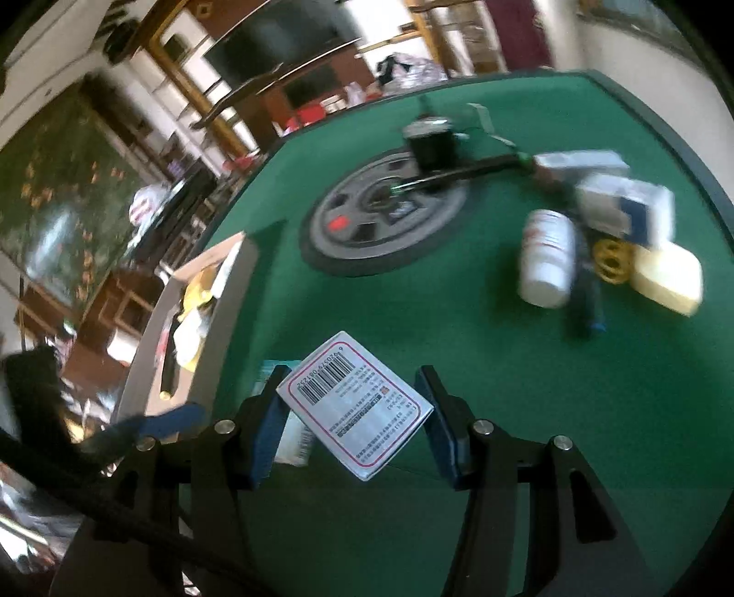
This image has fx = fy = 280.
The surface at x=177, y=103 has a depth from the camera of 189.0 cm.
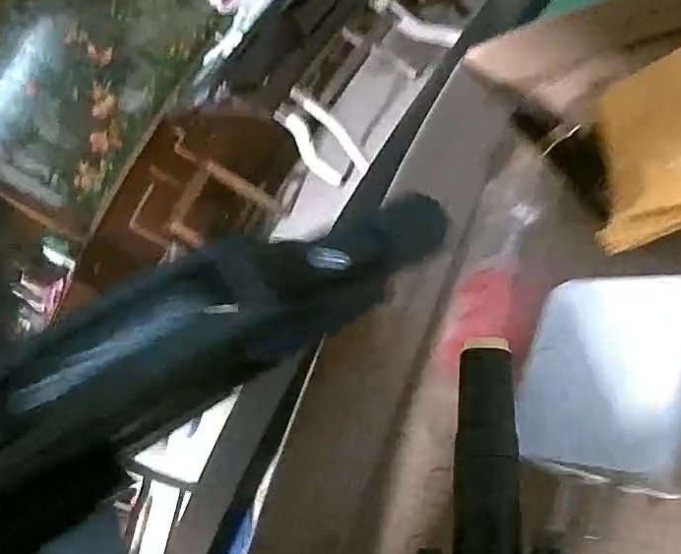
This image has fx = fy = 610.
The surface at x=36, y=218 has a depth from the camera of 245.5 cm.
